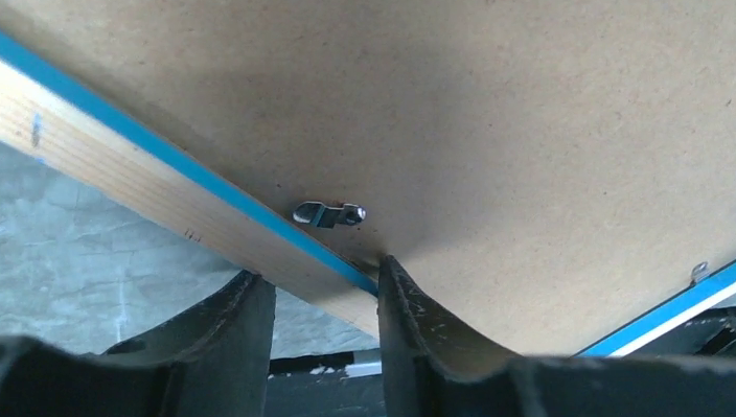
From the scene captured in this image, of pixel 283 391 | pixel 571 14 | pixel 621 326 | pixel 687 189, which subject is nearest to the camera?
pixel 571 14

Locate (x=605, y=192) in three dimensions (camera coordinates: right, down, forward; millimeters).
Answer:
(87, -6, 168)

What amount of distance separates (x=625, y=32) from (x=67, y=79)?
0.136m

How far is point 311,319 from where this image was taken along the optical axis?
0.179m

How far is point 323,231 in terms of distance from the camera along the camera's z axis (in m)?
0.139

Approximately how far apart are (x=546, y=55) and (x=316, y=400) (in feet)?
0.613

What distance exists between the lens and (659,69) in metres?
0.136

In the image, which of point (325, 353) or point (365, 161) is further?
point (325, 353)

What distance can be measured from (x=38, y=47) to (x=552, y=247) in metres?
0.174

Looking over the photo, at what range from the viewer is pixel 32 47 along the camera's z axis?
3.32 inches

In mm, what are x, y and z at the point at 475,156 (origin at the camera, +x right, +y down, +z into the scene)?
(32, -16, 137)

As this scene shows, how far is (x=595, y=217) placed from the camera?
17.7cm

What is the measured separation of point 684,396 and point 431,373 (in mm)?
27

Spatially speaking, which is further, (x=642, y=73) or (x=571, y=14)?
(x=642, y=73)

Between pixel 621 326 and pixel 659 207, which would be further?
pixel 621 326

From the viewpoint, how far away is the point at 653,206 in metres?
0.185

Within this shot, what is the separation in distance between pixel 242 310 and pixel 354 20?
2.66 inches

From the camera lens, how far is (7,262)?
0.118 m

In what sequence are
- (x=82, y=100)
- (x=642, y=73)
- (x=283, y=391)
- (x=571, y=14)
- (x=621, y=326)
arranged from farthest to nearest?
1. (x=621, y=326)
2. (x=283, y=391)
3. (x=642, y=73)
4. (x=571, y=14)
5. (x=82, y=100)

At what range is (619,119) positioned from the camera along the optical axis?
0.474 feet

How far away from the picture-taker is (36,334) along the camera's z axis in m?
0.138

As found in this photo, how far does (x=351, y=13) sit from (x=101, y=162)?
0.063 metres

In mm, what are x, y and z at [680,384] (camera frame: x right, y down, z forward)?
(22, 13, 33)
